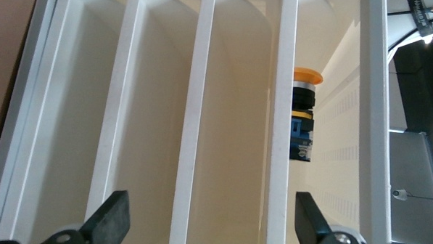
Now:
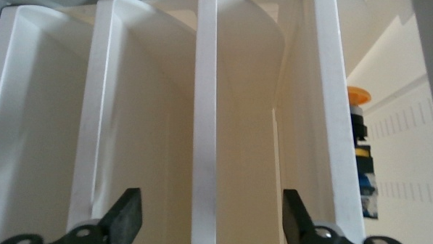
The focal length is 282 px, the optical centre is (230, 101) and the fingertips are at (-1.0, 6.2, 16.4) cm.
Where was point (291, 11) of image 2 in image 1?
[275, 7]
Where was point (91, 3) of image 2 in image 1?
out of view
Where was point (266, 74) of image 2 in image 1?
[259, 56]
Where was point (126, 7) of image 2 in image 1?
out of view
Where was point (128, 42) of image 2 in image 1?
[149, 21]
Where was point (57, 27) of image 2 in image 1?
[98, 6]
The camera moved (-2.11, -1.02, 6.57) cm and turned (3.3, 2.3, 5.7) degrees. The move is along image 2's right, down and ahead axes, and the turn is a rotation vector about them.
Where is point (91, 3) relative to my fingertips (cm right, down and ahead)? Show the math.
Same point in image 1: out of view, so can't triangulate
Estimated depth ≈ 19.3 cm
Right of the camera = (x - centre x) * depth / focal length = (91 - 230) * 19.3 / 282 = -9.5 cm
Down from the camera = (y - centre y) * depth / focal length = (3 - 101) * 19.3 / 282 = -6.7 cm
Offset = (right, down, depth) - fingertips = (-9.5, -6.7, 19.3) - (-1.0, 6.2, 16.4) = (-8.5, -12.9, 2.9) cm
Between the fingers? no
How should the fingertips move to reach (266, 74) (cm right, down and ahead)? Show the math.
Same point in image 1: (259, 56)
Lens distortion: small
Corrected for the turn = (259, 56) rotated by (-3.3, -2.3, -5.7) degrees = (244, 71)
Parallax in x = 244 - 266 = -22 px
Pixels from centre = 244 - 230 = 14 px
Depth = (focal length * move right - pixels from centre * move ahead) / parallax = (282 * (-2.11) - 14 * 6.57) / (-22) = (-595.02 - 91.98) / (-22) = -687 / (-22) = 31.2 cm
Right of the camera = (x - centre x) * depth / focal length = (266 - 230) * 31.2 / 282 = 4.0 cm
Down from the camera = (y - centre y) * depth / focal length = (74 - 101) * 31.2 / 282 = -3.0 cm
Offset = (right, down, depth) - fingertips = (4.0, -3.0, 31.2) - (-1.0, 6.2, 16.4) = (5.0, -9.2, 14.8) cm
Between the fingers? no
